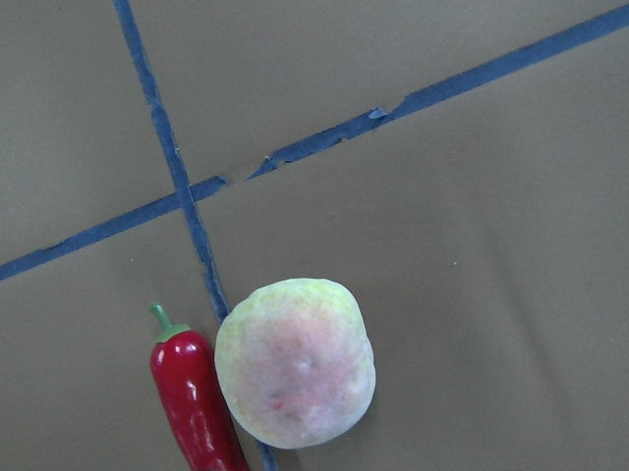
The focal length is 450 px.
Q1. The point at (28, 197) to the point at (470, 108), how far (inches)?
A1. about 11.1 in

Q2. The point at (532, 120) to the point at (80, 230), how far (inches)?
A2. about 10.8 in

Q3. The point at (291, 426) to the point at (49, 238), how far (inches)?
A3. about 8.3 in

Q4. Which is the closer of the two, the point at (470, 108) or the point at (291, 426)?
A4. the point at (291, 426)

